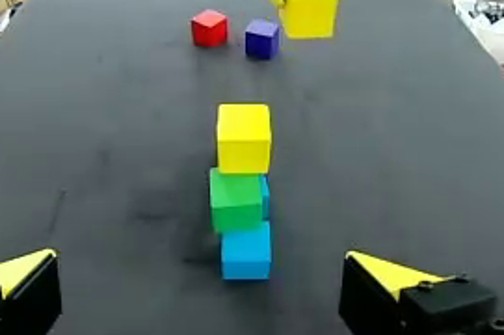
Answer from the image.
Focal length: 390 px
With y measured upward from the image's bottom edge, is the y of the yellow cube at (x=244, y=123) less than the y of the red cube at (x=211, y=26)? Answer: yes
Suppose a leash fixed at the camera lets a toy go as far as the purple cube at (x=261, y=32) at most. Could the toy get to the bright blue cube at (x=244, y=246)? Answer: yes
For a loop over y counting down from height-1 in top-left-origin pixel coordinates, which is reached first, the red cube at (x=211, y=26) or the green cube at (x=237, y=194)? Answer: the green cube
